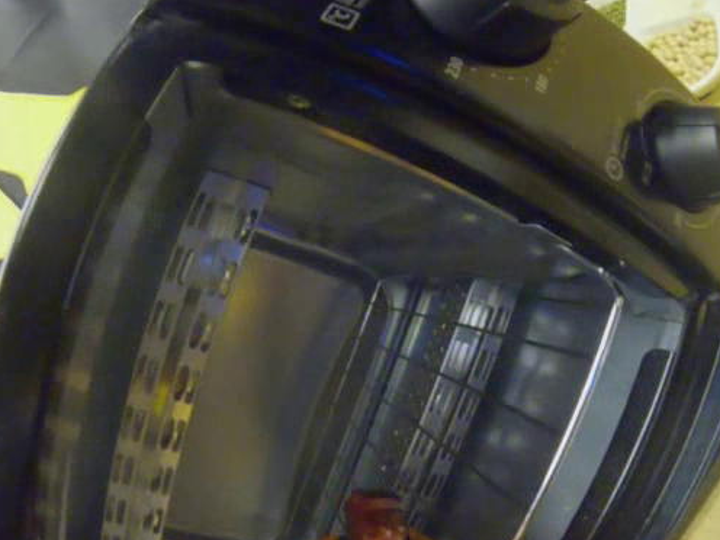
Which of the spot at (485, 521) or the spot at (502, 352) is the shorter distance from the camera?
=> The spot at (485, 521).
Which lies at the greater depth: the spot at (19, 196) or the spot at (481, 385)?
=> The spot at (19, 196).
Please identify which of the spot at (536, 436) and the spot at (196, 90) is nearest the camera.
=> The spot at (196, 90).
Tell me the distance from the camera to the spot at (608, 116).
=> 10 centimeters.
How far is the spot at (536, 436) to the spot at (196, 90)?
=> 15 centimeters.
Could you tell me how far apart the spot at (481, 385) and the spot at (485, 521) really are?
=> 6 centimeters.
